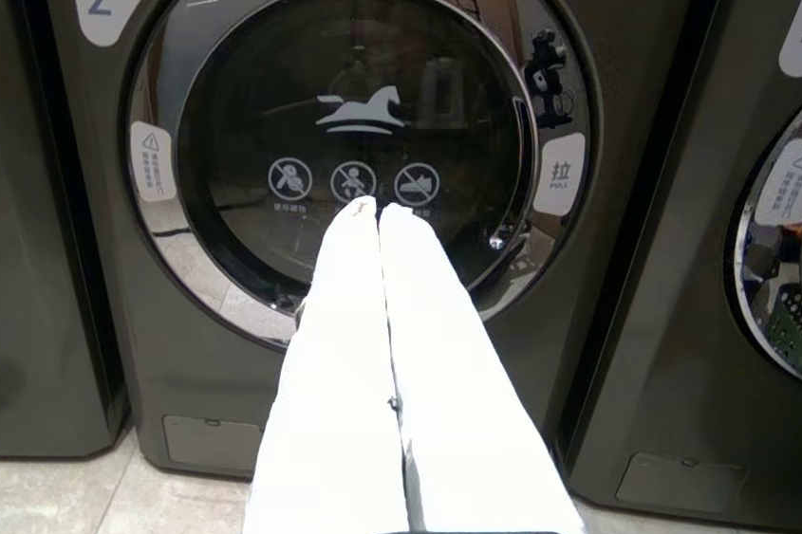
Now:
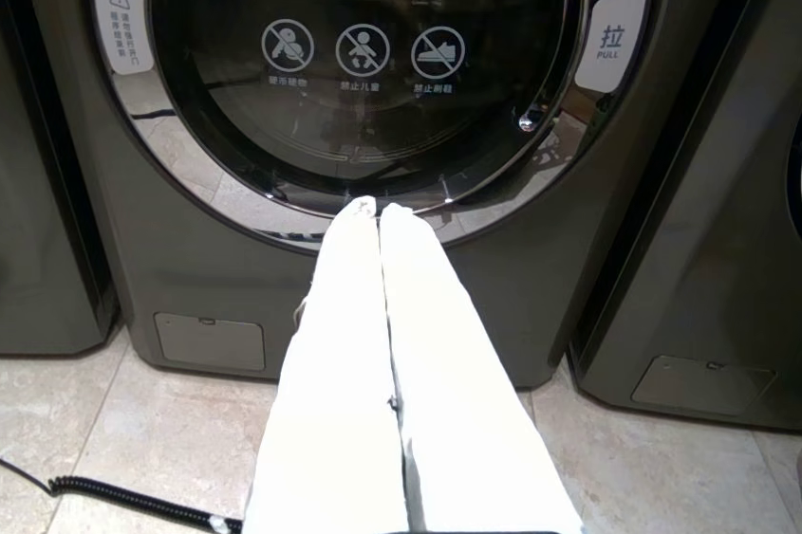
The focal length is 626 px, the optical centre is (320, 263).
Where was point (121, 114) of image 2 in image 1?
[144, 232]
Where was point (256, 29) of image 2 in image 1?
[264, 166]
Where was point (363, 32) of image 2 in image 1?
[354, 168]
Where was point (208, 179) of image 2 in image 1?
[216, 290]
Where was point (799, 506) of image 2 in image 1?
out of view
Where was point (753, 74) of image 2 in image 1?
[683, 200]
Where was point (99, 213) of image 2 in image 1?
[118, 321]
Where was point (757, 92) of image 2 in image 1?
[689, 214]
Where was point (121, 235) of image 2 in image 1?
[136, 341]
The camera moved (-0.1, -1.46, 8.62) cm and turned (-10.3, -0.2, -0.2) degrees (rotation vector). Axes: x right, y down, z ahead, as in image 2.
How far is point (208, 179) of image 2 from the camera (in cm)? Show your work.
In image 1: (216, 290)
Lens distortion: small
Corrected for the turn = (216, 290) rotated by (10.3, 0.2, 0.2) degrees = (217, 177)
Shift in x = 217 − 208 = 9 px, too small to triangulate
Depth by eye ≈ 70.9 cm
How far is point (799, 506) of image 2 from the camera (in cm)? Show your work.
In image 1: out of view, so can't triangulate
Depth by eye ≈ 84.3 cm
